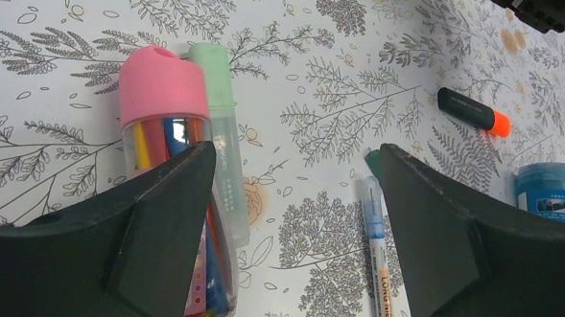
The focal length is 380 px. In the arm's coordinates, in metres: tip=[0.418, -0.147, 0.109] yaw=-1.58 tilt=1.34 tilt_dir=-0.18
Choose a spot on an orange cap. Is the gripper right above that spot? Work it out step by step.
Orange cap: at (502, 126)
Spot straight below the gripper: (219, 182)
Gap right in the image ≈ 0.314 m
Gap up in the image ≈ 0.098 m
Image right, in the arm's axes = (cos(yaw), sin(yaw)) = (cos(-1.58), sin(-1.58)) = (-0.009, -1.000)
Image up, in the arm's axes = (-sin(yaw), cos(yaw)) = (1.000, -0.009)
Move = gap right * image right + gap up * image up = 0.314 * (-0.009, -1.000) + 0.098 * (1.000, -0.009) = (0.095, -0.315) m
Goal = tip + move = (0.418, -0.147) + (0.095, -0.315) = (0.513, -0.462) m
Length of the move = sqrt(0.095^2 + (-0.315)^2) = 0.329 m
Lined up (within 0.02 m)? 0.329 >= 0.02, so no
